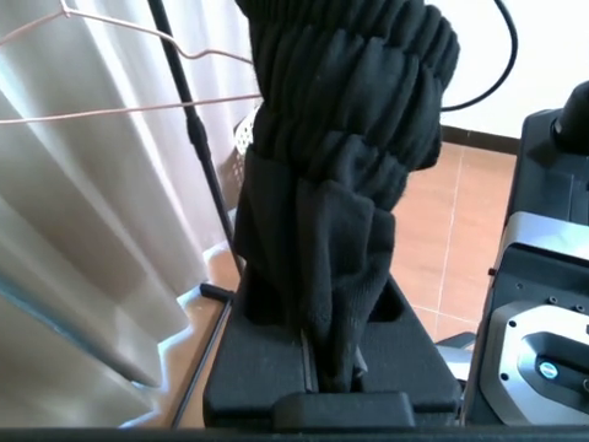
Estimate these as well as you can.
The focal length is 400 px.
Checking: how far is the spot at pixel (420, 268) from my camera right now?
147.9 cm

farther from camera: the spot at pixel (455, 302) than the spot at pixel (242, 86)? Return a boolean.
true

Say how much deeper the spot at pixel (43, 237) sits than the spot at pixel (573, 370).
27.3 cm

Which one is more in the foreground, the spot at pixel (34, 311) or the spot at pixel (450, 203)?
the spot at pixel (34, 311)

